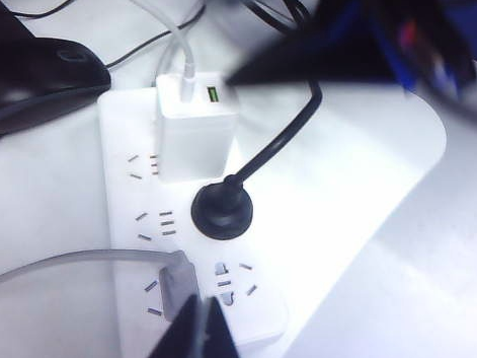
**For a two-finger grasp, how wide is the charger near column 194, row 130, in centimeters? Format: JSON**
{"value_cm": 4.4}

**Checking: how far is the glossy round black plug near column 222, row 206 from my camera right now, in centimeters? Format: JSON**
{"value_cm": 27.2}

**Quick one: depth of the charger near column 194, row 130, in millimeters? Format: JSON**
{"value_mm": 258}

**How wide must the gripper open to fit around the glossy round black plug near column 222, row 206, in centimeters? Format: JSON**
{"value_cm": 3.6}

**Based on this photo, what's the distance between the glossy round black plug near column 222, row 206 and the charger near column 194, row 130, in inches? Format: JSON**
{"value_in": 2.0}

